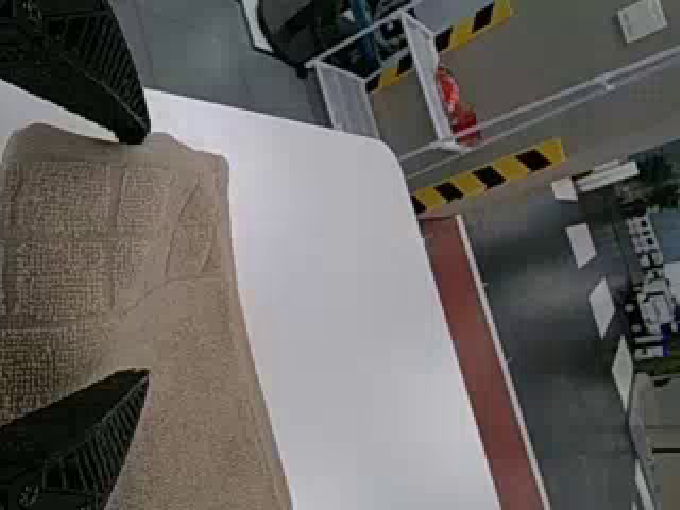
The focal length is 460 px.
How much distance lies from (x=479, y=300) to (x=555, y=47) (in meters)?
1.636

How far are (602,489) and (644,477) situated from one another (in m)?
2.000

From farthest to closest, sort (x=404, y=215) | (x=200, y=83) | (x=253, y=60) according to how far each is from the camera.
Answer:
(x=253, y=60) → (x=200, y=83) → (x=404, y=215)

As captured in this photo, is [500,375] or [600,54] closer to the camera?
[600,54]

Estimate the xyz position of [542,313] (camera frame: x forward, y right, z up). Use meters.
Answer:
(4.111, 1.800, -0.519)

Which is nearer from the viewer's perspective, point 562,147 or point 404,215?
point 404,215

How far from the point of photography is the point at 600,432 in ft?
14.839

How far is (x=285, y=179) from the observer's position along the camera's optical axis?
1.250 feet

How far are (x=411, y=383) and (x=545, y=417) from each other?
3.495 meters

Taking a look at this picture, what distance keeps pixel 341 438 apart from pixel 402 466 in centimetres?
8.2

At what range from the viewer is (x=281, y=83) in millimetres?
1853

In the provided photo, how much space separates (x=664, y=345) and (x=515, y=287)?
574.5 centimetres

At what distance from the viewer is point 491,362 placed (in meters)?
2.922

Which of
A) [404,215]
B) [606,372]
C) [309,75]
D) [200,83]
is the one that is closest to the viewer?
[404,215]

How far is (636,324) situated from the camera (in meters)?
8.128

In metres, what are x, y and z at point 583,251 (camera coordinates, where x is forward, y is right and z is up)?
(6.568, 3.451, 0.047)

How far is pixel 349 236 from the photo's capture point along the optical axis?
1.399 feet

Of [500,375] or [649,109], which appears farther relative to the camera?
[500,375]

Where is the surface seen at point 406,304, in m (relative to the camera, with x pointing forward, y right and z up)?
(0.473, 0.068, -0.051)

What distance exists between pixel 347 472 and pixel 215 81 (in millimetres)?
1507

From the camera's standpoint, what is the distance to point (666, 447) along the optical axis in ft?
18.798

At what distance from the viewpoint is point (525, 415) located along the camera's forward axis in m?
3.152

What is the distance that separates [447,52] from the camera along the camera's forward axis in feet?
6.601
